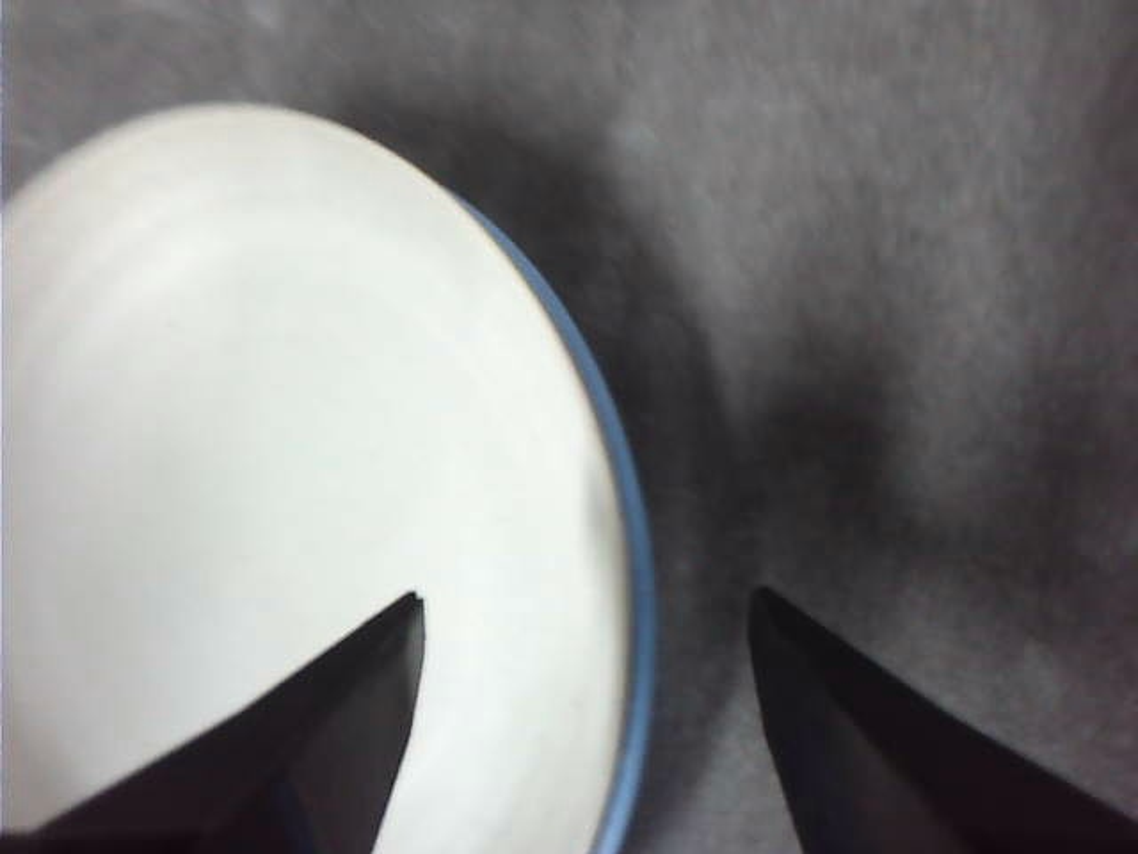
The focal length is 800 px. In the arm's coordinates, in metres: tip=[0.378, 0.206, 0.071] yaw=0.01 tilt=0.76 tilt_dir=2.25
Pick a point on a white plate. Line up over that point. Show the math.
White plate: at (267, 463)
Spot straight below the gripper: (627, 615)
Error right in the picture ≈ -0.103 m
Error up in the picture ≈ 0.034 m
Picture right, in the arm's axes = (cos(yaw), sin(yaw)) = (cos(0.01), sin(0.01)) = (1.000, 0.010)
Picture up, in the arm's axes = (-sin(yaw), cos(yaw)) = (-0.010, 1.000)
Move = error right * picture right + error up * picture up = -0.103 * (1.000, 0.010) + 0.034 * (-0.010, 1.000) = (-0.103, 0.033) m
Goal = tip + move = (0.378, 0.206) + (-0.103, 0.033) = (0.275, 0.239) m
Distance to move = sqrt((-0.103)^2 + 0.033^2) = 0.108 m
Already lined up (within 0.02 m)? 0.108 >= 0.02, so no
